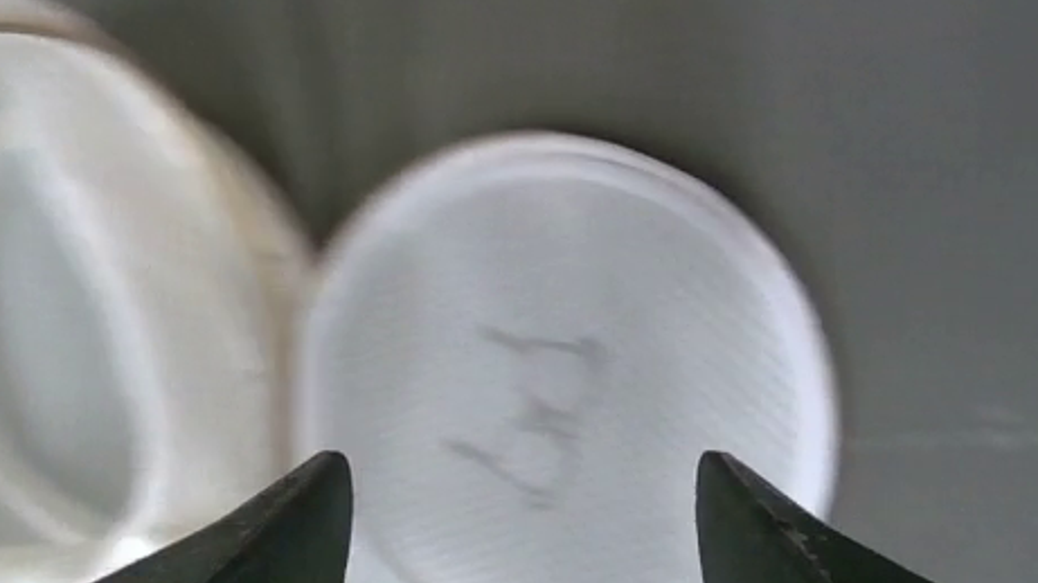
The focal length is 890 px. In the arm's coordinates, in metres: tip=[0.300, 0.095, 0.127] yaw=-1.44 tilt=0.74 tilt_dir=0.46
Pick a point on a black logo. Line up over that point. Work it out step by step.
Black logo: at (568, 397)
Spot straight below the gripper: (638, 355)
Offset right in the image: about -0.021 m
Offset up in the image: about -0.013 m
Image right, in the arm's axes = (cos(yaw), sin(yaw)) = (cos(-1.44), sin(-1.44)) = (0.130, -0.991)
Image up, in the arm's axes = (-sin(yaw), cos(yaw)) = (0.991, 0.130)
Move = offset right * image right + offset up * image up = -0.021 * (0.130, -0.991) + (-0.013) * (0.991, 0.130) = (-0.016, 0.019) m
Target = tip + move = (0.300, 0.095) + (-0.016, 0.019) = (0.284, 0.114) m
Distance to move = sqrt((-0.016)^2 + 0.019^2) = 0.025 m
Lined up before the move (within 0.02 m)? 0.025 >= 0.02, so no
